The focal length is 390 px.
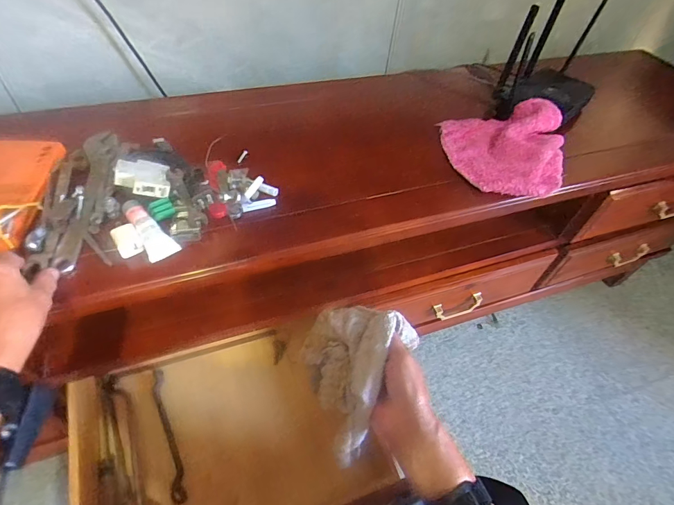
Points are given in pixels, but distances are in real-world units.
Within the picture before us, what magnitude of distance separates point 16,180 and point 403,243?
697mm

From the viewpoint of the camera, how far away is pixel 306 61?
87.9cm

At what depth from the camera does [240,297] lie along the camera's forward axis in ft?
2.280

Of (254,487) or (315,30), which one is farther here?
(315,30)

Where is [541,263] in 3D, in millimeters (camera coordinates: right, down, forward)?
(449, 25, 854)

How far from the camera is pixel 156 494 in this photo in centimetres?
59.3

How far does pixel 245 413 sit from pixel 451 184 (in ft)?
1.735

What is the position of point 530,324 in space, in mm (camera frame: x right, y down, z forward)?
(558, 208, 1121)

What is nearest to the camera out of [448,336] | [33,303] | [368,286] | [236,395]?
[33,303]

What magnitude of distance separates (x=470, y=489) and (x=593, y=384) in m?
0.884

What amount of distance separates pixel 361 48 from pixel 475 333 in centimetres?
78.6

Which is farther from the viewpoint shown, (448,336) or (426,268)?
(448,336)

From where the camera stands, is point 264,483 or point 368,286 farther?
point 368,286

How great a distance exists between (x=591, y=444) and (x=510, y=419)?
194mm

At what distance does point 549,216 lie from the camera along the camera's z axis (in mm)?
794

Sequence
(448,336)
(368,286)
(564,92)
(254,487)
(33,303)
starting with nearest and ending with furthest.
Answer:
(33,303) < (254,487) < (564,92) < (368,286) < (448,336)

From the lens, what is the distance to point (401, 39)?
89.6 cm

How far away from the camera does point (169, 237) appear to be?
48.7 centimetres

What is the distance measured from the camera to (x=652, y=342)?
1.128 meters

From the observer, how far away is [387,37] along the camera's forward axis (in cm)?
89.1

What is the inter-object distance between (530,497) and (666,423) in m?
0.455

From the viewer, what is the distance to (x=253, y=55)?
845 mm

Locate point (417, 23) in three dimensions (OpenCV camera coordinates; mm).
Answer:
(182, -517, 878)
